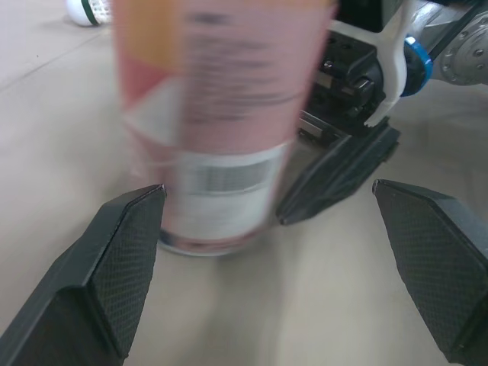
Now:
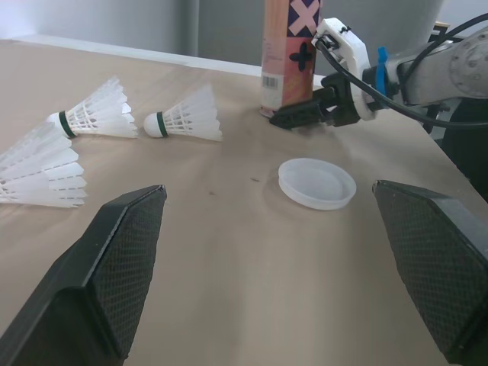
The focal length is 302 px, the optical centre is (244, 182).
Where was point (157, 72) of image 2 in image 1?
out of view
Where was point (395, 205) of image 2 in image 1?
on the gripper
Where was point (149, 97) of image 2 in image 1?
out of view
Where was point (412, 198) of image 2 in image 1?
on the gripper
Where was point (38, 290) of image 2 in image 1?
on the gripper
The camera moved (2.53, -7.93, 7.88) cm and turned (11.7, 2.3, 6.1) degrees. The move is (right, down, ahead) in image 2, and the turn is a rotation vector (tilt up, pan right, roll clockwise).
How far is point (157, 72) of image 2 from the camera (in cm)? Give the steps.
In image 1: out of view, so can't triangulate
Depth by eye ≈ 52.4 cm
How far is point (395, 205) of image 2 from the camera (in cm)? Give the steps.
In image 1: it moves with the camera, so can't triangulate
Depth by eye ≈ 8.9 cm
